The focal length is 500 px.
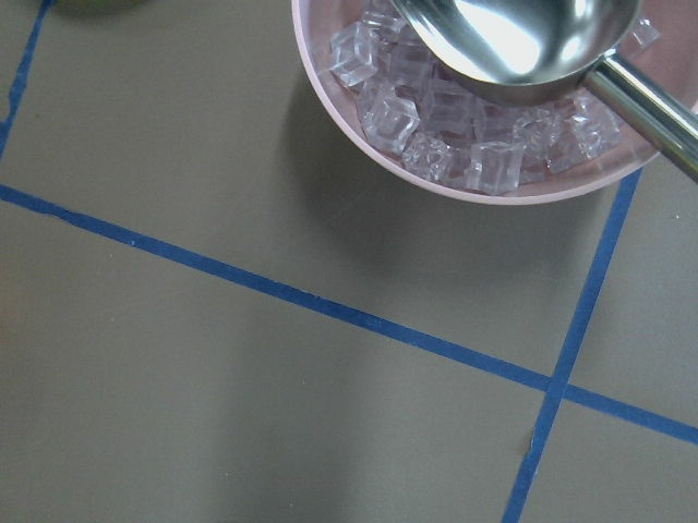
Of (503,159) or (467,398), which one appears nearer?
(503,159)

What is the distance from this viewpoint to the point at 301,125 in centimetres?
33.1

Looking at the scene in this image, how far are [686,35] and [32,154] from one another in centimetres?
39.8

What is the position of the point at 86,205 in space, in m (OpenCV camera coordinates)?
(-0.177, -0.037, 0.340)

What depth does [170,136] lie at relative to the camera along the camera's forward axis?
13.25 inches

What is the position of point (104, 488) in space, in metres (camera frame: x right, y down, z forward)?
(-0.164, 0.154, 0.337)

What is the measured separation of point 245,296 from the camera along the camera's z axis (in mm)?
332

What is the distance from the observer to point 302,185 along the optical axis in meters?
0.33

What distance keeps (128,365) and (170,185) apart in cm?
12.4

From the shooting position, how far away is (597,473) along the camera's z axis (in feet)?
1.04

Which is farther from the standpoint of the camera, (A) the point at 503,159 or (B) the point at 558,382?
(B) the point at 558,382

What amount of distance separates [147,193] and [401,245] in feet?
0.57

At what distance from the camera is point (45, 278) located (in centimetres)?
34.1

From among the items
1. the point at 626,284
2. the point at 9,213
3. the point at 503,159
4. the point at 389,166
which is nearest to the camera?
the point at 389,166

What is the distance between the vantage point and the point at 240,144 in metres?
0.33

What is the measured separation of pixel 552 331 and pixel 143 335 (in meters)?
0.27

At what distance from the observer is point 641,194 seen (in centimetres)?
31.6

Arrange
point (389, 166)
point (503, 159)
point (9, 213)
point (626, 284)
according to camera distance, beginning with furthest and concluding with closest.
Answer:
1. point (9, 213)
2. point (626, 284)
3. point (503, 159)
4. point (389, 166)

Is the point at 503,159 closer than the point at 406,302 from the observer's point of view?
Yes

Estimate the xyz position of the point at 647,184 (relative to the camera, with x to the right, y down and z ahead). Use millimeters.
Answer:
(187, -47, 316)

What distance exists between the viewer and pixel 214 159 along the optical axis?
1.097 ft

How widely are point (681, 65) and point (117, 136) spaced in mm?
333

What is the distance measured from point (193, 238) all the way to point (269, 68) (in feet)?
0.41
